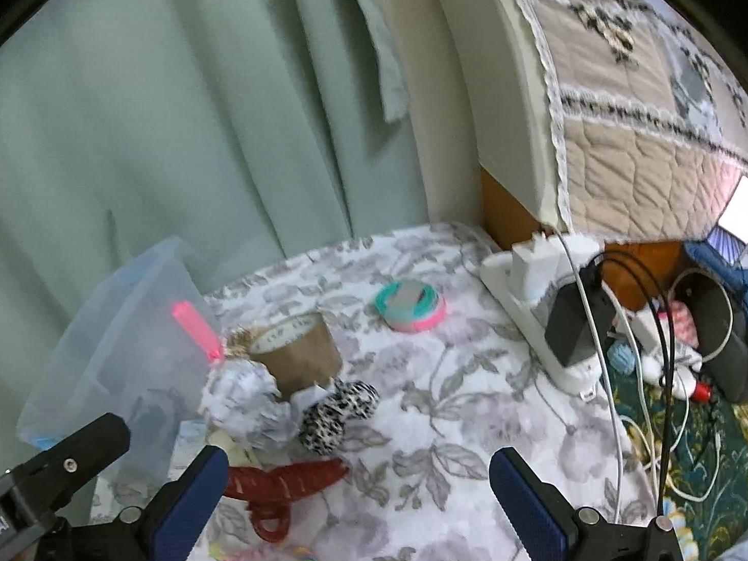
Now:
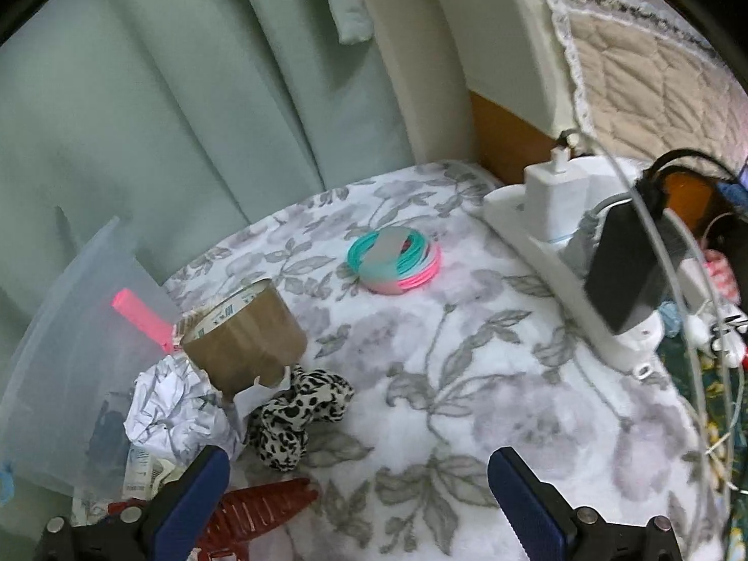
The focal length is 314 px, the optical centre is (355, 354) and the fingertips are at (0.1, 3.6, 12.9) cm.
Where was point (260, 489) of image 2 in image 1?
[303, 466]
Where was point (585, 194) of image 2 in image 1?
[555, 267]
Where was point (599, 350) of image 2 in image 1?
[554, 379]
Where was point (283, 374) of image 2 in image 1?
[329, 383]
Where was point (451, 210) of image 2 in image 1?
[455, 268]
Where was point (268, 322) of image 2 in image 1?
[319, 345]
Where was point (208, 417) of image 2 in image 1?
[276, 408]
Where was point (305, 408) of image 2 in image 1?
[353, 404]
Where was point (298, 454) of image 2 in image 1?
[339, 439]
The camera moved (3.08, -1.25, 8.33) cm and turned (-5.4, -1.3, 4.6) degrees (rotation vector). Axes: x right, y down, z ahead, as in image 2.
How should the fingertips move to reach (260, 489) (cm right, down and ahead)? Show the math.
In image 1: (303, 466)
Lens distortion: too large to triangulate
Depth by eye ~ 17.4 cm
Right of the camera ~ -5.8 cm
Down from the camera ~ 8.3 cm
Offset = (right, down, depth) - fingertips = (-5.8, 8.3, 17.4) - (0.1, 3.6, 12.9) = (-5.9, 4.7, 4.5) cm
Would closing now pinch that exact spot? no
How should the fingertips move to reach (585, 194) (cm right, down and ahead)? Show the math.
In image 1: (555, 267)
Lens distortion: too large to triangulate
Depth by eye ~ 15.0 cm
Right of the camera ~ 15.8 cm
Down from the camera ~ -11.0 cm
Offset = (right, down, depth) - fingertips = (15.8, -11.0, 15.0) - (0.1, 3.6, 12.9) = (15.7, -14.6, 2.1) cm
Would closing now pinch that exact spot? no
